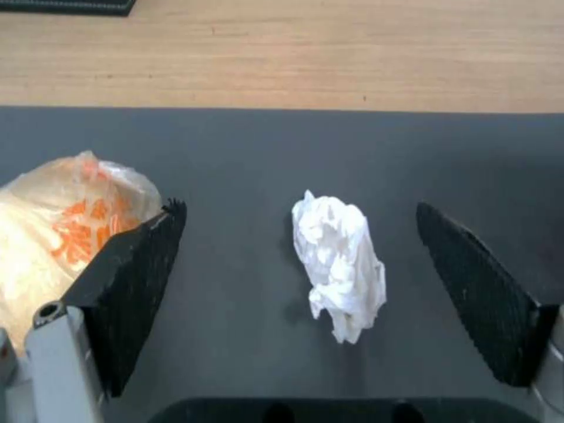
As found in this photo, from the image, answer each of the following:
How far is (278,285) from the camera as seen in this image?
17.0 cm

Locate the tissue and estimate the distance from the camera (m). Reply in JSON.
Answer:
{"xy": [339, 265], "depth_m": 0.138}

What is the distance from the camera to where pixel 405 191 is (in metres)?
0.212

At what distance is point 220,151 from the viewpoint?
223 millimetres

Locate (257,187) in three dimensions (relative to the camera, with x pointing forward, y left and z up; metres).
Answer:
(0.207, 0.020, 0.013)

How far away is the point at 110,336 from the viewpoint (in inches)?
2.89

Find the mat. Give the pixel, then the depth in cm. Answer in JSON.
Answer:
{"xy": [247, 152], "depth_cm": 22.5}

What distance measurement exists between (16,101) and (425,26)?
428 mm

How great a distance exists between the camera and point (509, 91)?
28.3 centimetres

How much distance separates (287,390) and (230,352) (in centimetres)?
3.3

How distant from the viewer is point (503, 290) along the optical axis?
0.079m

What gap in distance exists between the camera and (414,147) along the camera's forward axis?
23.7 centimetres

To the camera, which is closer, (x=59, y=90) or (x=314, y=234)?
(x=314, y=234)

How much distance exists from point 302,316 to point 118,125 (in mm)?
190

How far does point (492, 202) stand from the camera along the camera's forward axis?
0.689 ft

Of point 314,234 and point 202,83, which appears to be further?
point 202,83

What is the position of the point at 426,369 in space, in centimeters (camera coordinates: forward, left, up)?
(15.1, -7.5, -6.3)

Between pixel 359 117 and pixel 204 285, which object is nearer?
pixel 204 285

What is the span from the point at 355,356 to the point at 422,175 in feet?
0.411
